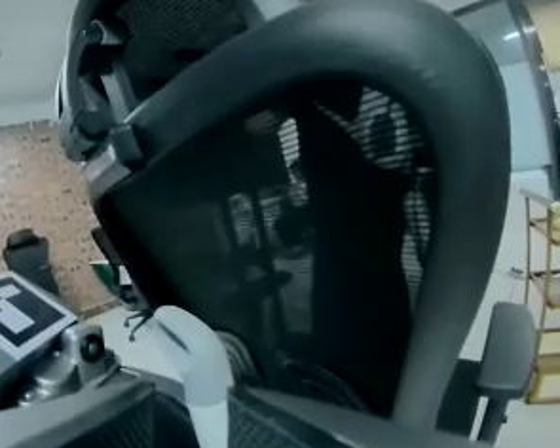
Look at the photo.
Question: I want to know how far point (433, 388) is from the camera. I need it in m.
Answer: about 0.172 m

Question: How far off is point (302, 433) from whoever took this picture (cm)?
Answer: about 7.5 cm

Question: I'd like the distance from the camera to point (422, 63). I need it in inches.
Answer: about 4.1 in

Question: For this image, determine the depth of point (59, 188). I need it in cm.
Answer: about 265.8 cm

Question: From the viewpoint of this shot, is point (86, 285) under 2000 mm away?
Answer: no

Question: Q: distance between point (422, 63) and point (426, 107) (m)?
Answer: about 0.017 m

